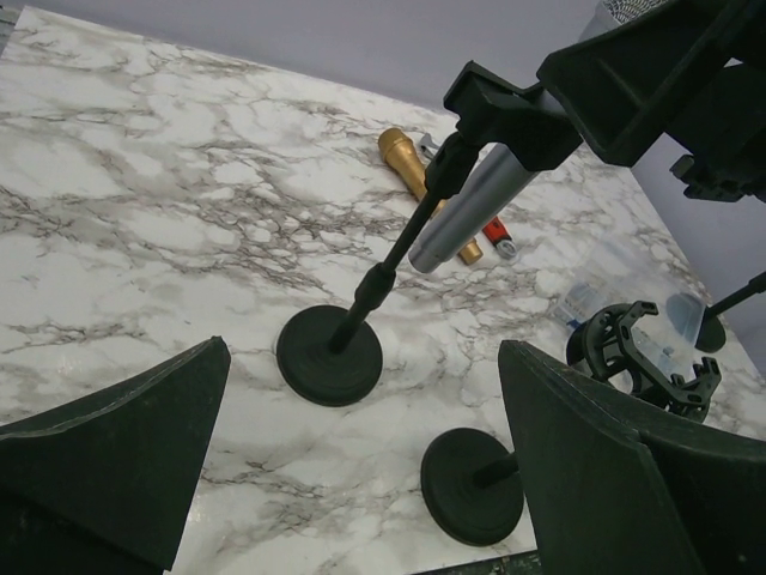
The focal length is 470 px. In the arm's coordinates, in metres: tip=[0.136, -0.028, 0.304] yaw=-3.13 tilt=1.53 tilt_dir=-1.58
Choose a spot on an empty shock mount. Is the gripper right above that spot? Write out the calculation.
Empty shock mount: pixel (642, 358)
Spot straight below the gripper: (238, 528)
Error right in the image ≈ 0.234 m
Error up in the image ≈ 0.086 m
Image right, in the arm's axes = (cos(yaw), sin(yaw)) = (cos(-3.13), sin(-3.13)) = (-1.000, -0.012)
Image up, in the arm's axes = (-sin(yaw), cos(yaw)) = (0.012, -1.000)
Move = error right × image right + error up × image up = 0.234 × (-1.000, -0.012) + 0.086 × (0.012, -1.000) = (-0.233, -0.089) m
New position = tip + move = (0.136, -0.028) + (-0.233, -0.089) = (-0.097, -0.117) m
Distance to move = √((-0.233)² + (-0.089)²) = 0.249 m
Lined up (within 0.02 m)? 0.249 ≥ 0.02, so no
